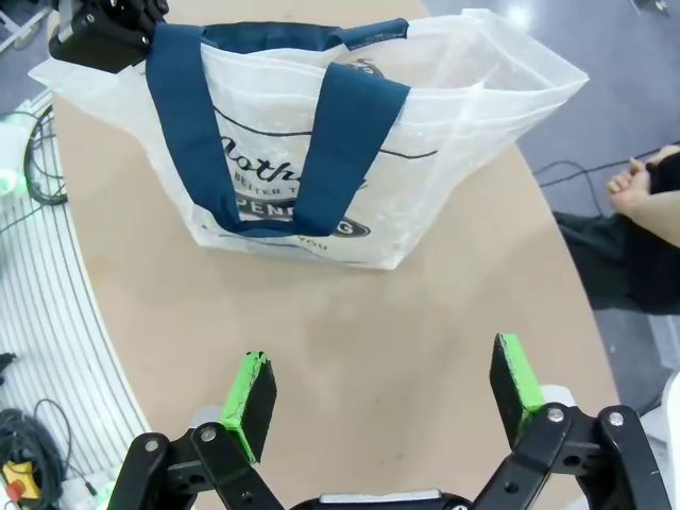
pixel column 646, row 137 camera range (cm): 130.4
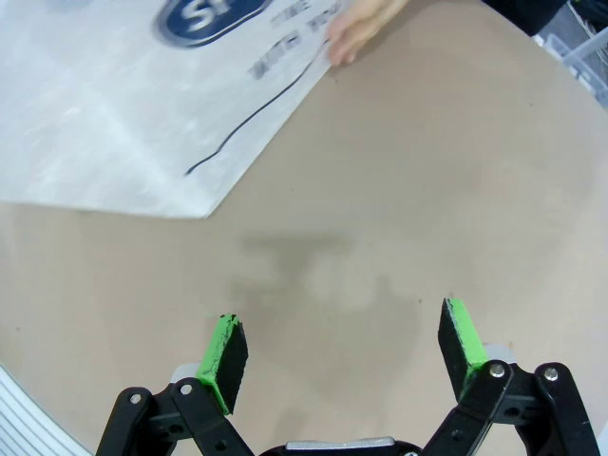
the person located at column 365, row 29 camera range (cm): 24.1
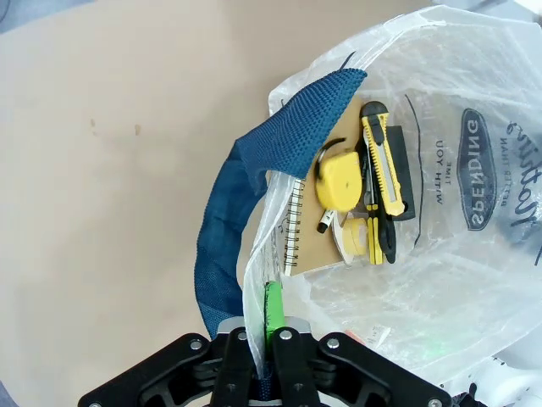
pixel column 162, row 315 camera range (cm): 36.6
